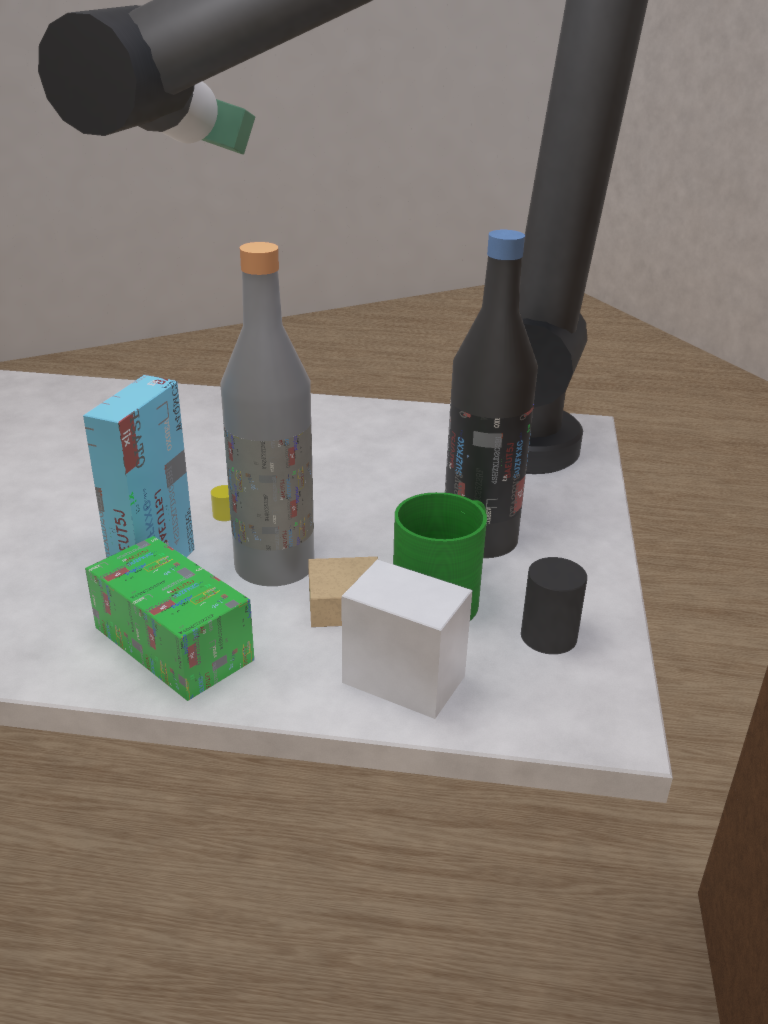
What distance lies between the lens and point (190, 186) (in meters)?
3.559

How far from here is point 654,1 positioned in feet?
11.769

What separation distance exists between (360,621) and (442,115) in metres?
3.636

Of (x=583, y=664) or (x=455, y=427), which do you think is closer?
(x=583, y=664)

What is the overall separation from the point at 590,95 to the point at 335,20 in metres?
3.049

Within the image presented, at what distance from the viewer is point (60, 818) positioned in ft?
5.736

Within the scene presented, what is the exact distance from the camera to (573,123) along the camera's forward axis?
87.9 centimetres

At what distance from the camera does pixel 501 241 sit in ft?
2.541

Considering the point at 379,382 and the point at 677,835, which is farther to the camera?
the point at 379,382

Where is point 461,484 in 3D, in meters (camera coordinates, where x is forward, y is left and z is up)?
(0.880, -0.072, 0.026)

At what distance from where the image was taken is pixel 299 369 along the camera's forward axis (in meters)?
0.785

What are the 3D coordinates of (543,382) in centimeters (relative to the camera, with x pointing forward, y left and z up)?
(100.0, -16.9, 13.7)

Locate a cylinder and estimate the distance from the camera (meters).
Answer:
[220,503], 0.948 meters

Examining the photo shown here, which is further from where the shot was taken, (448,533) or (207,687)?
(448,533)

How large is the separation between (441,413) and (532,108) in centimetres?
337.9

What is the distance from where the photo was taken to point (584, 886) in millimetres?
1647

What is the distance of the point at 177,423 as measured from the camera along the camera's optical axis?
835 mm

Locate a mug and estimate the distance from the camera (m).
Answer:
[442,553], 0.775 m

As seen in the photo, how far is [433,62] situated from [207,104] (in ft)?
10.503
